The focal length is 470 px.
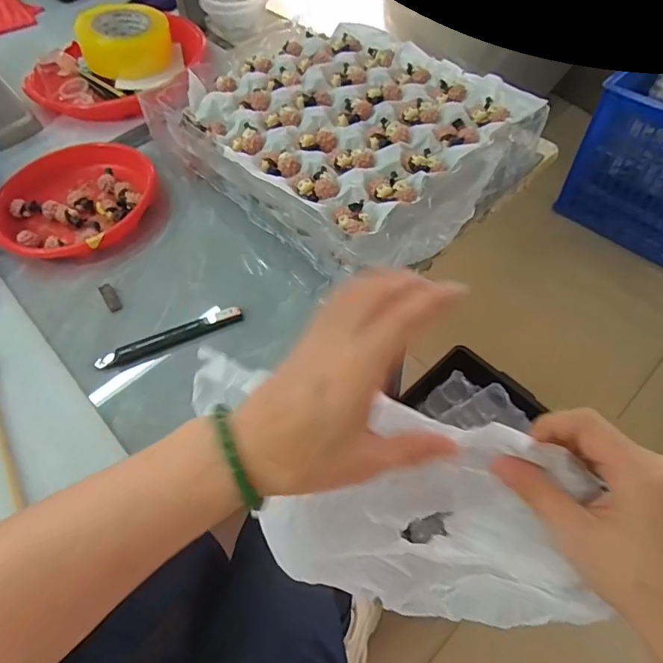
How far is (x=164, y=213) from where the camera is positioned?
21.52 inches

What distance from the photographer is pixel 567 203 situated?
5.339 feet

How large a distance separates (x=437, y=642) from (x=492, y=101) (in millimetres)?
990

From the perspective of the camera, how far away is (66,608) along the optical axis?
0.702 feet

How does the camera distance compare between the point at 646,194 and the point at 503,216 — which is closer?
the point at 646,194

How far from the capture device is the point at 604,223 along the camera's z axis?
1.593m

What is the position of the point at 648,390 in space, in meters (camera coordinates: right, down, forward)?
(0.837, 0.155, 1.246)

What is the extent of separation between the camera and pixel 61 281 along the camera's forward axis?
49.9 cm

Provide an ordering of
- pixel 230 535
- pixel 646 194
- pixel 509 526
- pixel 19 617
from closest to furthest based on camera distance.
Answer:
pixel 19 617, pixel 509 526, pixel 230 535, pixel 646 194

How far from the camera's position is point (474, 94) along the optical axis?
49.0 centimetres

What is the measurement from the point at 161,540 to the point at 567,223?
6.202 ft

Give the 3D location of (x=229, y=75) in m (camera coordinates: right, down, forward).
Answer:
(-0.117, -0.294, 0.542)

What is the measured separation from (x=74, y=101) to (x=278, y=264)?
0.422 m

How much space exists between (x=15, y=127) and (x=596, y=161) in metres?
1.509

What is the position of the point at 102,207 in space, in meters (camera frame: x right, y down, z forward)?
(-0.253, -0.137, 0.521)

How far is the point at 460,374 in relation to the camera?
1.141m

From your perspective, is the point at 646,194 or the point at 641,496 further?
the point at 646,194

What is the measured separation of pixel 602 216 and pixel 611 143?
0.264 m

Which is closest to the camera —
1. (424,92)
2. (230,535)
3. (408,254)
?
(408,254)

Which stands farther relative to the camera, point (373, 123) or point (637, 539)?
point (373, 123)

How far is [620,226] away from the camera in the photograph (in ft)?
5.122

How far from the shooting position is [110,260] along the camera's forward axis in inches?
20.17

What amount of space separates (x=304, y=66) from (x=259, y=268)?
0.248 metres
